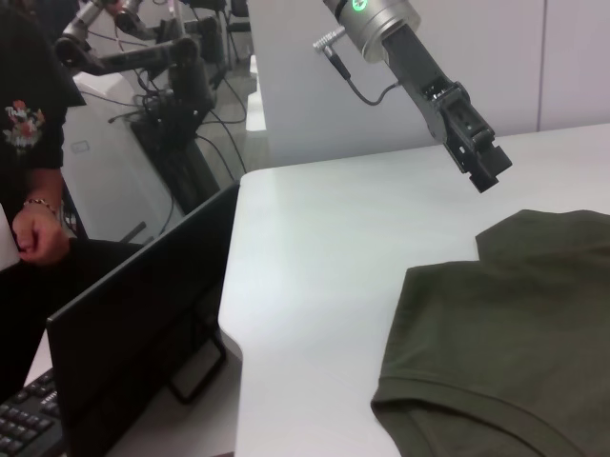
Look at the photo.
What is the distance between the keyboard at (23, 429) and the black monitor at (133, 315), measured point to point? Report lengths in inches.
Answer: about 7.6 inches
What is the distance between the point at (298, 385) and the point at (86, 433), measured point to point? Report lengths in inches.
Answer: about 12.5 inches
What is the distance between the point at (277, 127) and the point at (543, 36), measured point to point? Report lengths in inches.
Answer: about 14.9 inches
